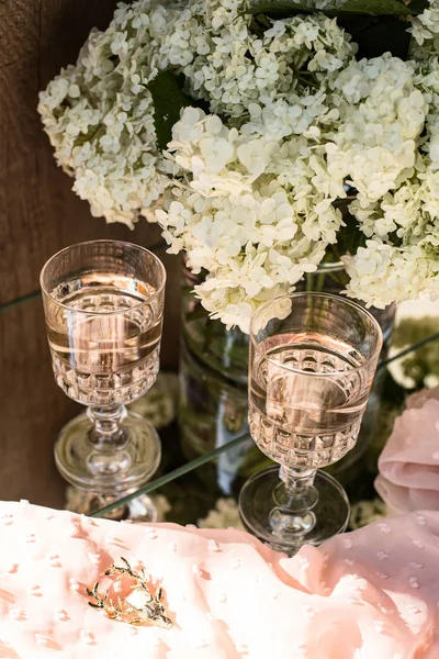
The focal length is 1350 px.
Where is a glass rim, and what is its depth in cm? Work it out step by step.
Position in the image: (327, 297)
Edges: (250, 324), (382, 338)
Size in pixels = √((382 − 250)² + (338 − 324)²) = 133 px
Real size ≈ 7.4 cm
Depth = focal length × real size ÷ size in pixels = 1350 × 7.4 ÷ 133 = 75.1 cm
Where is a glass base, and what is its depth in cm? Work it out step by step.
Position in the image: (293, 516)
Edges: (239, 506), (348, 515)
Size in pixels = √((348 − 239)² + (515 − 506)²) = 109 px
Real size ≈ 6.9 cm
Depth = focal length × real size ÷ size in pixels = 1350 × 6.9 ÷ 109 = 85.5 cm
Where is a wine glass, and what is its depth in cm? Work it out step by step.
Position in the image: (104, 364)
Edges: (100, 241), (120, 513)
Size in pixels = √((120 − 100)² + (513 − 241)²) = 273 px
Real size ≈ 16.4 cm
Depth = focal length × real size ÷ size in pixels = 1350 × 16.4 ÷ 273 = 81.1 cm
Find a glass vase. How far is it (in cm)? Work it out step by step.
Position in the image: (229, 388)
Edges: (181, 429), (394, 306)
Size in pixels = √((394 − 181)² + (429 − 306)²) = 246 px
Real size ≈ 16.6 cm
Depth = focal length × real size ÷ size in pixels = 1350 × 16.6 ÷ 246 = 91.1 cm
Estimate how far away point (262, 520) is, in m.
0.85
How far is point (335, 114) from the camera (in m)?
0.71
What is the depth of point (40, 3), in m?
0.84
